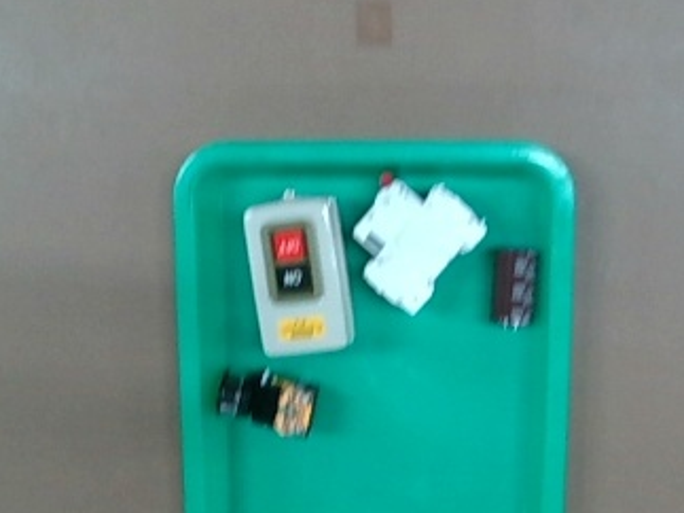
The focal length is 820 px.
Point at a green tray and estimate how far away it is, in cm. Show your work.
Pixel: (416, 505)
Endpoints: (181, 381), (568, 381)
Size in the image = 568 − 181 = 387 px
Physical size ≈ 26.2 cm
Depth = focal length × physical size ÷ size in the image = 820 × 26.2 ÷ 387 = 55.5 cm
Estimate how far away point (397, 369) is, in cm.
57.9
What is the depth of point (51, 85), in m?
0.567
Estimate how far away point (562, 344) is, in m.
0.542
